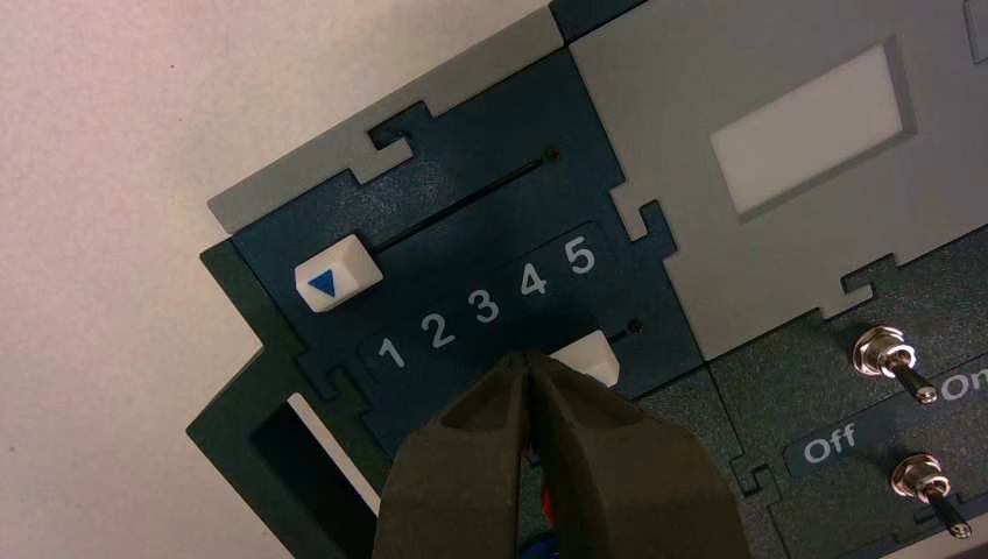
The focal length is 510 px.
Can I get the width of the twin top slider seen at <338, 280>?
Looks like 0.7 in.
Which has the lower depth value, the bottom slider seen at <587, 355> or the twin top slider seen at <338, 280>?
The twin top slider, by the look of it.
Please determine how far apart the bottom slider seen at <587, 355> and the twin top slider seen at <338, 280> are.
Close to 2.7 in.
